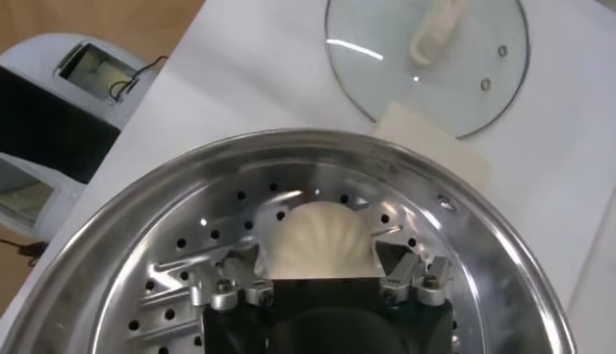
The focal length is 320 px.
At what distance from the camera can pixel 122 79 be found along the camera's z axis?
3.196 feet

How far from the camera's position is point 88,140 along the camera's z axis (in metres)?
0.81

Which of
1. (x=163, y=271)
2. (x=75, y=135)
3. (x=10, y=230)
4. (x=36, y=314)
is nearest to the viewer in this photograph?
(x=36, y=314)

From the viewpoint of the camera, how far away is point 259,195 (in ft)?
0.87

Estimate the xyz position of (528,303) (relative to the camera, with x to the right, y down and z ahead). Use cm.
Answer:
(12.8, 7.3, 18.7)

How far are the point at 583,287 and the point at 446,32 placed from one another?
0.38 metres

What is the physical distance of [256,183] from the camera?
26.1 cm

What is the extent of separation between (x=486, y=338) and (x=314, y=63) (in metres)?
0.34

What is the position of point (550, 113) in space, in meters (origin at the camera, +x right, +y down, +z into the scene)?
(0.336, -0.095, 0.445)

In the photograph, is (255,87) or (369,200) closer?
(369,200)

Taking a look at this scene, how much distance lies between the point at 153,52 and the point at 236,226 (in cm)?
108.3

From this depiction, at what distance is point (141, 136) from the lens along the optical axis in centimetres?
38.0

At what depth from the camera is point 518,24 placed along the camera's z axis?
0.45 meters

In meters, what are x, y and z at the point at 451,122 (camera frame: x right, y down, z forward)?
(0.185, -0.076, 0.418)

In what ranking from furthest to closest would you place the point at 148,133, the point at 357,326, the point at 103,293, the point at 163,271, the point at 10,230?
the point at 10,230 > the point at 148,133 > the point at 163,271 > the point at 103,293 > the point at 357,326

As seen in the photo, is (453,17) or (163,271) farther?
(453,17)

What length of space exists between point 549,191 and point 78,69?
1190mm

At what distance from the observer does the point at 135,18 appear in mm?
1108

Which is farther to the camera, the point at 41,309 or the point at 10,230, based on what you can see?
the point at 10,230

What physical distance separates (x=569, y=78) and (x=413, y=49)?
250 mm

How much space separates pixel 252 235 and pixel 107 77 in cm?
98.8

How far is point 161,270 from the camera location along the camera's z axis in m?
0.25

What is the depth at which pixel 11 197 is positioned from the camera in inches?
34.43
